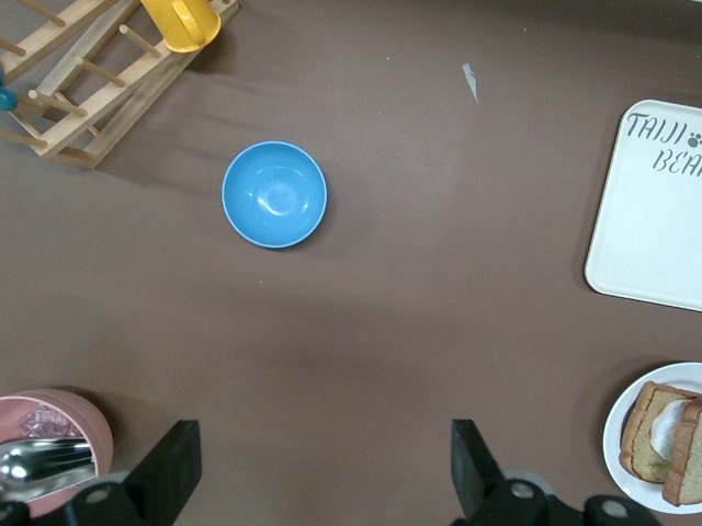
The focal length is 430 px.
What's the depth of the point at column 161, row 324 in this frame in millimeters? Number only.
614

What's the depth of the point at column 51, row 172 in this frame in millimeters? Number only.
593

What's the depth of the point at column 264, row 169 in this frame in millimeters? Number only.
562

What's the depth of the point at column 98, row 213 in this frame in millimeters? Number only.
598

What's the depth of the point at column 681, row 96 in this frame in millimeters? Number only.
560

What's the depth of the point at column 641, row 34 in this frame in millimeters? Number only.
552

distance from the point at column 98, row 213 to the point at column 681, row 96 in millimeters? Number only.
813

